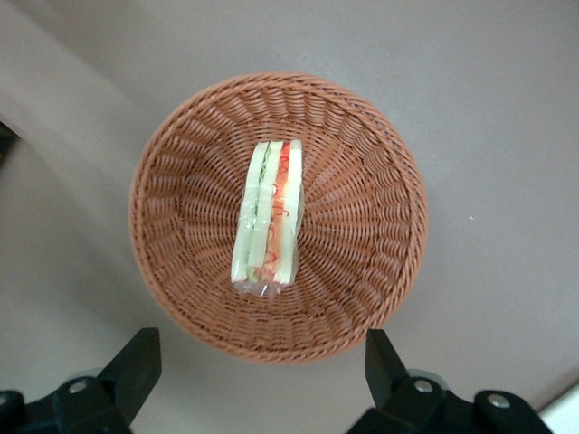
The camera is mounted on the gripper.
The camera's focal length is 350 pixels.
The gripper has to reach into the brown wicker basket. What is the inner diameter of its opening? 27.2 centimeters
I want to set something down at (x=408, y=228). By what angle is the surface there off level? 69 deg
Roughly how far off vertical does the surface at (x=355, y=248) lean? 84 deg
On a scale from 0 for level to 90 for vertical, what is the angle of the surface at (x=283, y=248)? 41 deg
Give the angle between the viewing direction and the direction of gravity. 12 deg
